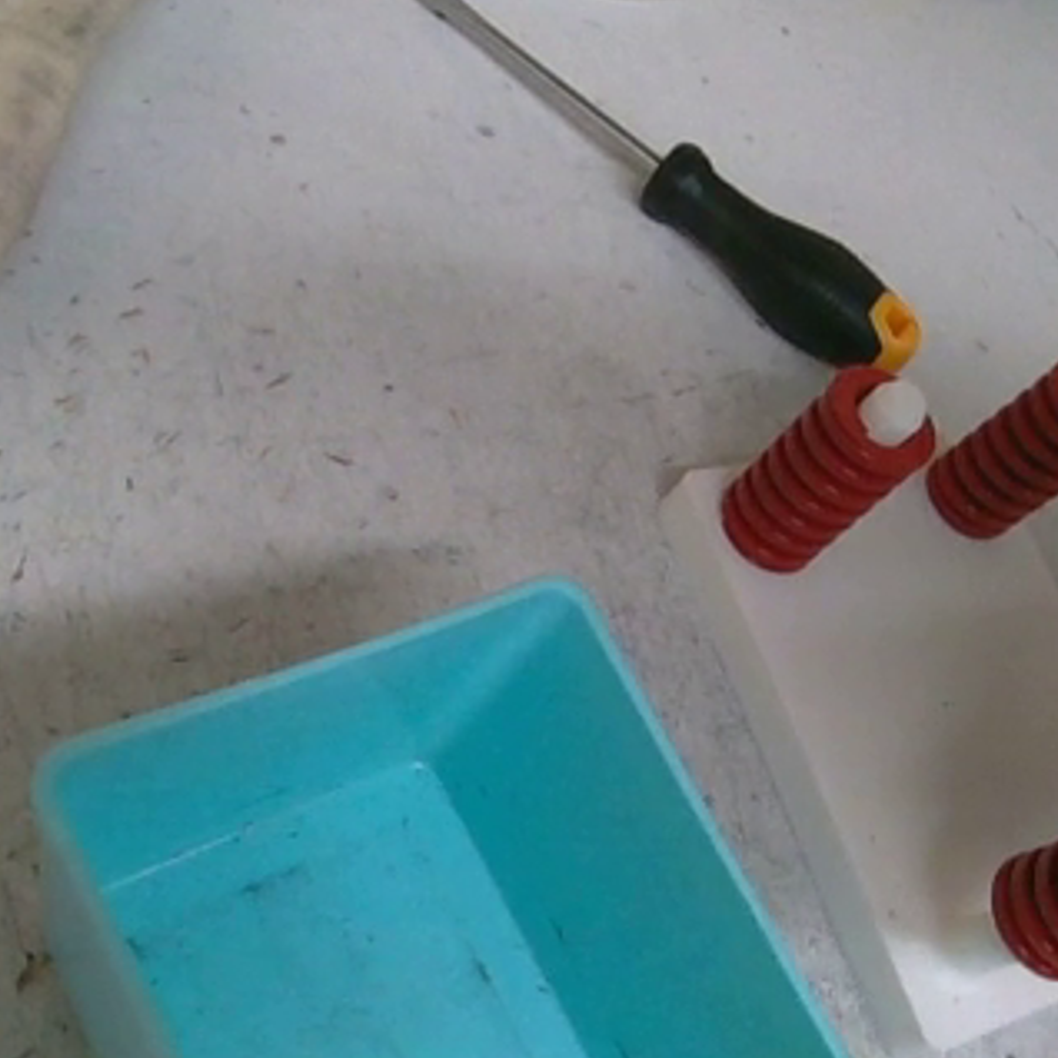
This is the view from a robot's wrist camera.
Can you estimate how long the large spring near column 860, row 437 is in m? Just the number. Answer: 0.060
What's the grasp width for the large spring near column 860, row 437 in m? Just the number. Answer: 0.028
